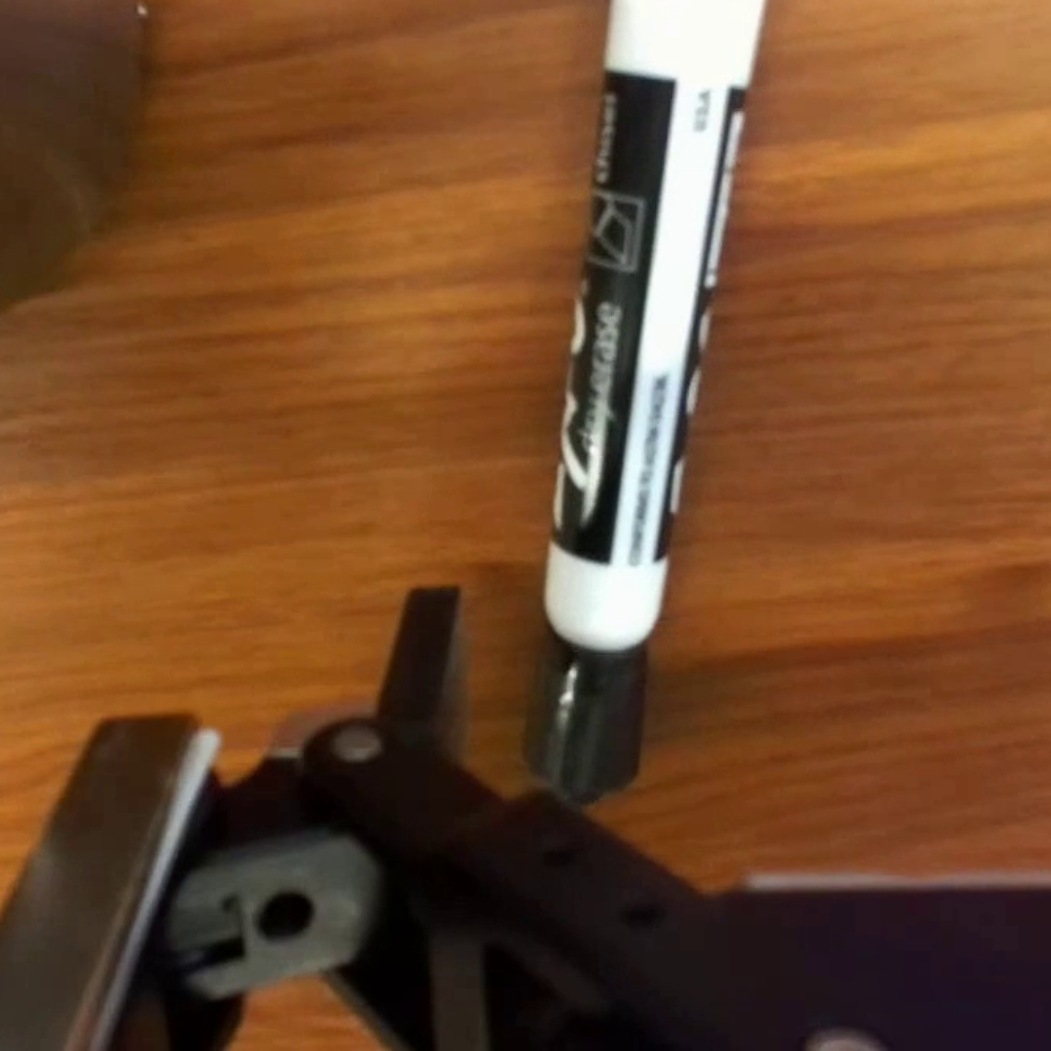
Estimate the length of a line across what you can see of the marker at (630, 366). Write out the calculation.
Physical span: about 1.7 cm
Opposite edges: (572, 357), (697, 377)
Apparent span = sqrt((697 - 572)^2 + (377 - 357)^2) = 127 px
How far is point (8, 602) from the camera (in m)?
0.19
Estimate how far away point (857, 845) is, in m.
0.20
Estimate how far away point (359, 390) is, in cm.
17.1
